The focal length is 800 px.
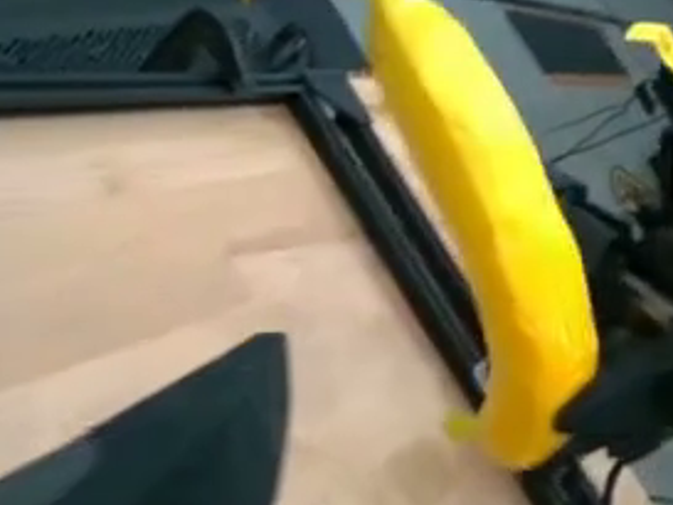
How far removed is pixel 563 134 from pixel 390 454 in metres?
3.216

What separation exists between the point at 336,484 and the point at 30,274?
0.739 feet

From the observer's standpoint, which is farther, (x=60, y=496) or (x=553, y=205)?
(x=553, y=205)

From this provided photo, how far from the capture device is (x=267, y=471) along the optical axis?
0.100m

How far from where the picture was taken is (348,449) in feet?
1.783

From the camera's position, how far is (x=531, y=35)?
4024 mm

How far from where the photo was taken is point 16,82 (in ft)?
1.622

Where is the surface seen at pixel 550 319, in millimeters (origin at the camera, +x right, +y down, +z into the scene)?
(72, 22, 261)

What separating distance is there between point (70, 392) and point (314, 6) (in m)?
2.395

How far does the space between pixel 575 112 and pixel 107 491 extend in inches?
158.56

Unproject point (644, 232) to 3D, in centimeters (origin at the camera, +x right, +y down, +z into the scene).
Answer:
(13.2, -0.8, 32.8)

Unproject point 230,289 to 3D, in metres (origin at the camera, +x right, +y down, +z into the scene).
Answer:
(-0.069, 0.025, 0.551)

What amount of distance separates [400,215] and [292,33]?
2.243 feet

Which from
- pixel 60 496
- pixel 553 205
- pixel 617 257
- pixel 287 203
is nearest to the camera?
pixel 60 496

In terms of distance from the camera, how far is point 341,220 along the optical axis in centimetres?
67.6

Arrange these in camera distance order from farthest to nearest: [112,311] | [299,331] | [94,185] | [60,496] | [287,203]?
1. [287,203]
2. [299,331]
3. [94,185]
4. [112,311]
5. [60,496]

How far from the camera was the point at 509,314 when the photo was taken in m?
0.264

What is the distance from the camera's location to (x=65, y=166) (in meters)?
0.514

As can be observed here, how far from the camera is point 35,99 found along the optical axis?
50.7 centimetres

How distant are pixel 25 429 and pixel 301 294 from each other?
0.229 m

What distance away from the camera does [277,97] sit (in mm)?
687

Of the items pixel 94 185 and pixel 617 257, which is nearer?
pixel 617 257

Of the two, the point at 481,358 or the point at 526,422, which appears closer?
the point at 526,422
